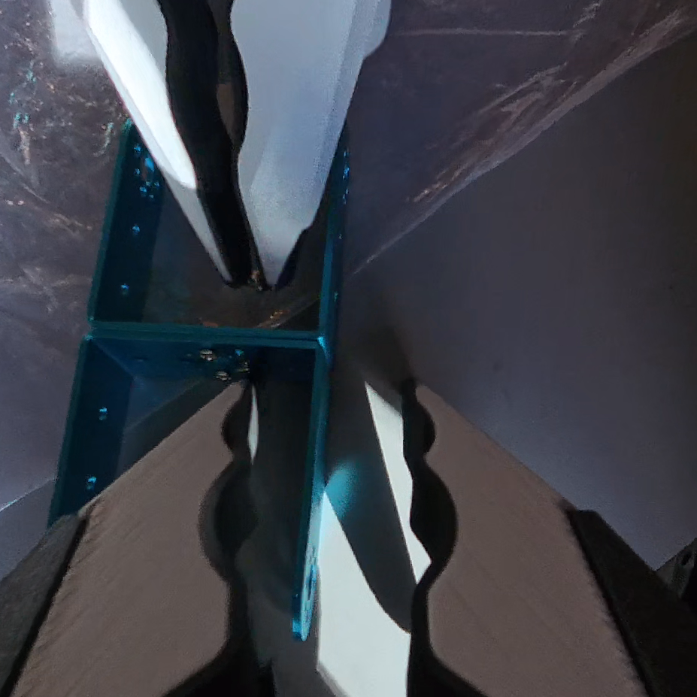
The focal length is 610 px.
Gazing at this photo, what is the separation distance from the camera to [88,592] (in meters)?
0.074

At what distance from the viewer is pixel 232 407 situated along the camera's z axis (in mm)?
118

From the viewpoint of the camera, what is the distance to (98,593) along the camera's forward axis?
0.074 meters

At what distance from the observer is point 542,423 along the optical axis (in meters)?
0.153

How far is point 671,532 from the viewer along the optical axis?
14.0 centimetres
